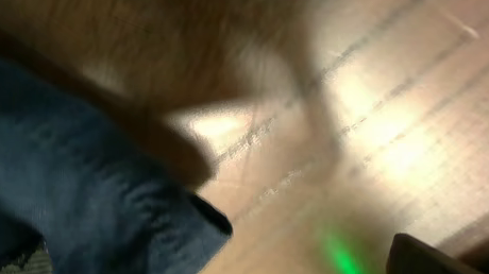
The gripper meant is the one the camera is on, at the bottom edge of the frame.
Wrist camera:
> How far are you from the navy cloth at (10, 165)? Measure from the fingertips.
5.7 cm.
